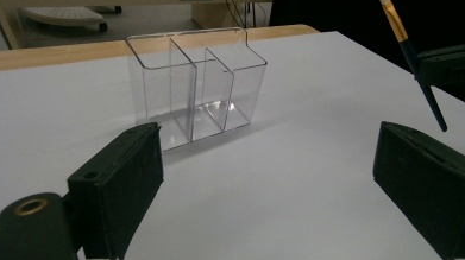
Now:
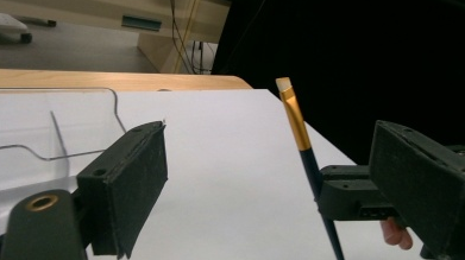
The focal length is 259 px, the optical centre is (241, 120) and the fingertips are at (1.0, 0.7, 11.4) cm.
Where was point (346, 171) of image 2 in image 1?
[438, 52]
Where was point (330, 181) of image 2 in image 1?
[425, 59]
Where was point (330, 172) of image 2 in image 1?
[424, 55]
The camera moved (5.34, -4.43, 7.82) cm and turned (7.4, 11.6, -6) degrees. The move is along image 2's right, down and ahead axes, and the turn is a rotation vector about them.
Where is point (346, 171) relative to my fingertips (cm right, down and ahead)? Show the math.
Same point in image 1: (438, 52)
Lens distortion: small
Without the rotation = (438, 52) rotated by (-7.4, -11.6, 6) degrees = (366, 108)
Shift in y = 108 - 171 = -63 px
Pixels from centre = 108 - 120 = -12 px
Depth = (focal length × move down - pixels from centre × move ahead) / shift = (259 × (-4.43) - (-12) × 7.82) / (-63) = (-1147.37 - (-93.84)) / (-63) = -1053.53 / (-63) = 16.7 cm
Right of the camera = (x - centre x) × depth / focal length = (346 - 241) × 16.7 / 259 = 6.8 cm
Down from the camera = (y - centre y) × depth / focal length = (171 - 120) × 16.7 / 259 = 3.3 cm
From the fingertips = (right, down, depth) - fingertips = (6.8, 3.3, 16.7) - (1.0, 0.7, 11.4) = (5.8, 2.6, 5.3) cm
Between the fingers? no
